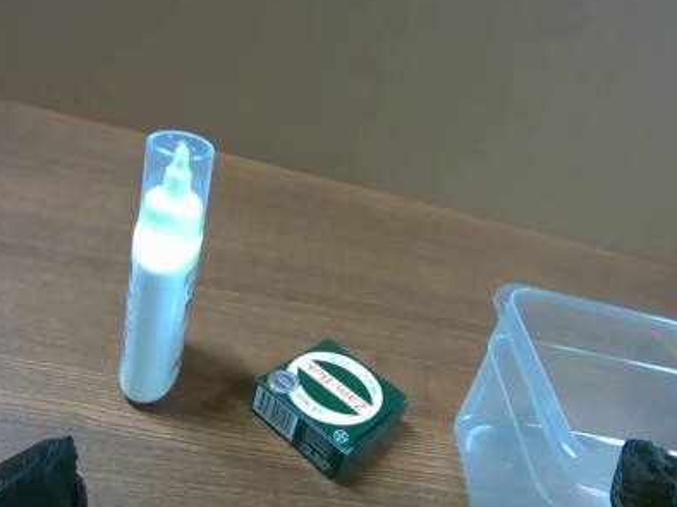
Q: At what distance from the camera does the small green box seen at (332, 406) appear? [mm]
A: Approx. 298 millimetres
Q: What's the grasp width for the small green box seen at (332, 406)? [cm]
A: Approx. 6.8 centimetres
